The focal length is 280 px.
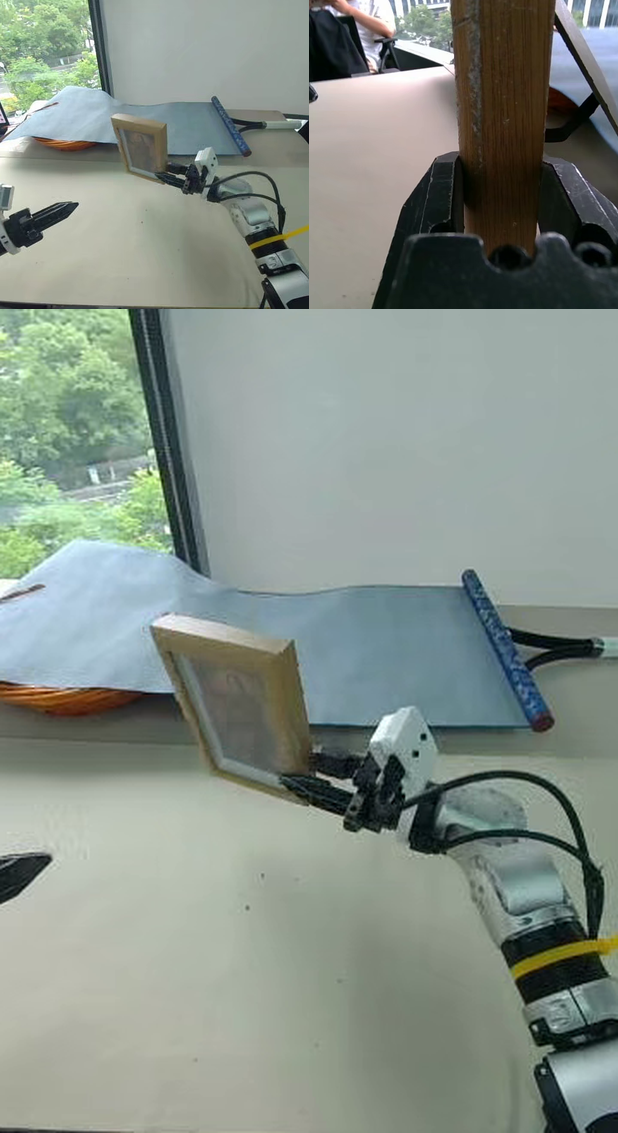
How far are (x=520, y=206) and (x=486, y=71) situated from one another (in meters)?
0.049

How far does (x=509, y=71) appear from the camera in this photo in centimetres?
8.0

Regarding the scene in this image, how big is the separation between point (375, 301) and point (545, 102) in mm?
69

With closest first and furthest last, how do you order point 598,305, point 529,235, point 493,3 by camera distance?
1. point 598,305
2. point 493,3
3. point 529,235

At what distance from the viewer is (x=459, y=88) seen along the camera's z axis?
0.278ft

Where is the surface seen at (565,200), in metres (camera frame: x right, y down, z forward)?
(0.026, 0.012, 0.070)

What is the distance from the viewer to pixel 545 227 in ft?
0.292

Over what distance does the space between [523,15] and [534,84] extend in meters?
0.019

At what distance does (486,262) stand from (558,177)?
37 mm

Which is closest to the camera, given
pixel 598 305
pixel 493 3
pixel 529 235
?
pixel 598 305

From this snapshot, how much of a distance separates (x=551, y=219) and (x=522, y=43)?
0.171 feet

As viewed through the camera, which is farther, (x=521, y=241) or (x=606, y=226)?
(x=521, y=241)

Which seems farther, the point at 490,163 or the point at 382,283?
the point at 490,163

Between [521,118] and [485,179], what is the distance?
0.023 metres

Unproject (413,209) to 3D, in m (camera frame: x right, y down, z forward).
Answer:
(-0.012, 0.014, 0.069)

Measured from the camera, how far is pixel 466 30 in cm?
7.6

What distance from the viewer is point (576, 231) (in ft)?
0.207

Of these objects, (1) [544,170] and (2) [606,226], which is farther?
(1) [544,170]

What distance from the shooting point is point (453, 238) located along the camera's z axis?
0.206ft

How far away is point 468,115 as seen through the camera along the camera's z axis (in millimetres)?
85

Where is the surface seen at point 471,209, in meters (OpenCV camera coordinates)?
(0.003, 0.020, 0.100)

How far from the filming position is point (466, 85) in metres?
0.082

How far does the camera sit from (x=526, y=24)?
7.5cm
